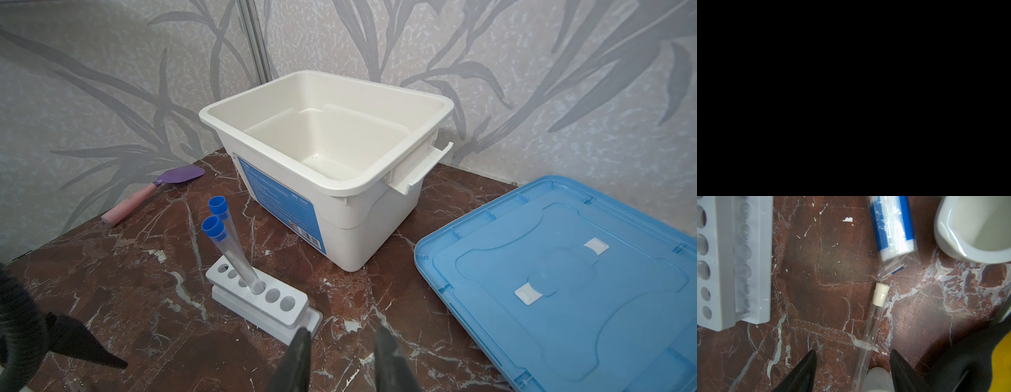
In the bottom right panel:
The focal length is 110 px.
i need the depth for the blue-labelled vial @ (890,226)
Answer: 0.089 m
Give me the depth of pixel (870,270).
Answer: 0.127 m
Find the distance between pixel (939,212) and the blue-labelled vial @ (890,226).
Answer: 0.034 m
